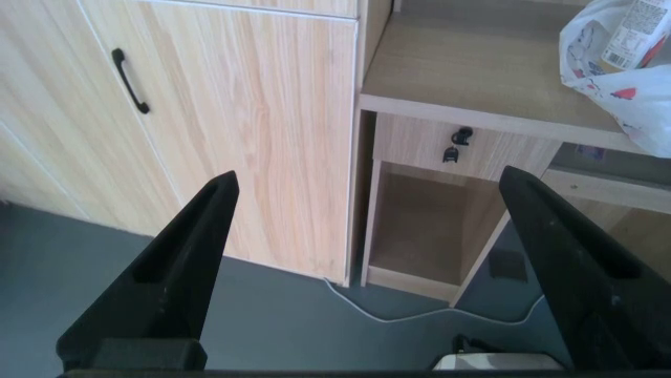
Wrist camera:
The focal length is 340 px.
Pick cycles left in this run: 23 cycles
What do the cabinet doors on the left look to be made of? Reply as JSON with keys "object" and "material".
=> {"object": "cabinet doors", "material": "light wood or wood-look board"}
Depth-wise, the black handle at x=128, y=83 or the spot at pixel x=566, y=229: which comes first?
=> spot at pixel x=566, y=229
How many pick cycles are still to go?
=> 23 cycles
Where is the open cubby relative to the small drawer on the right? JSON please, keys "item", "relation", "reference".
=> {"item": "open cubby", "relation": "under", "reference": "small drawer"}
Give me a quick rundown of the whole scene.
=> The wrist view looks down at pale wood-grain furniture standing on a grey floor, with a cabinet on the left and a desk with a small drawer and open cubby on the right. A white plastic bag and a labelled container are at the top right, and a pale cable runs across the floor. Two dark gripper fingers come in from the left and right.
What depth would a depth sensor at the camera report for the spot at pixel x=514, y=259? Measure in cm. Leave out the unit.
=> 111.9
